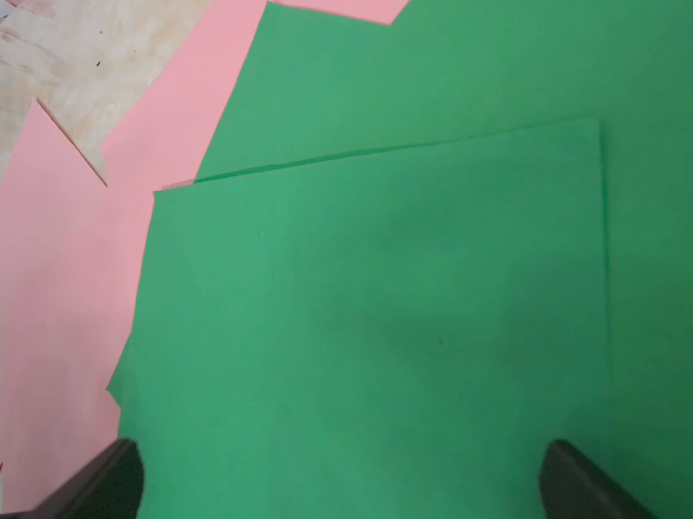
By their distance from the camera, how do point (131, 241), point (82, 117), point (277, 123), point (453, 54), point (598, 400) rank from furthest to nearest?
point (82, 117) > point (131, 241) > point (277, 123) > point (453, 54) > point (598, 400)

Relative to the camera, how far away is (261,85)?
0.575 feet

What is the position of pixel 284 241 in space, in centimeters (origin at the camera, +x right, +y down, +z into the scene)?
(-2.3, -0.7, 15.4)

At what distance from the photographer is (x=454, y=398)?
11.3 cm

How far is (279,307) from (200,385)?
0.049 meters

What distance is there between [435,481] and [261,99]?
0.146m

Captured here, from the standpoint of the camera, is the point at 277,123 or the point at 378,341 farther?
the point at 277,123

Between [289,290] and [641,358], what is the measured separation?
0.336ft

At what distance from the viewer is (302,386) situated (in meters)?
0.140

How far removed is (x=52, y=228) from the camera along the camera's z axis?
27.3 centimetres

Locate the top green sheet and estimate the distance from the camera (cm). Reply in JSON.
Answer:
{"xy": [371, 295], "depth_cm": 13.1}

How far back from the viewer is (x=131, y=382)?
19.5 cm

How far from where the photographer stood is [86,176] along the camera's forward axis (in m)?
0.257

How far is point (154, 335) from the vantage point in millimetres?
191

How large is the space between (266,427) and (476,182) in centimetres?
10.2

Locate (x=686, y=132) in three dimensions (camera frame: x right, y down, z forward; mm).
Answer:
(76, -27, 93)

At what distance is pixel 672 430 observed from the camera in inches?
3.47

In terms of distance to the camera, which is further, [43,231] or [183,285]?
[43,231]
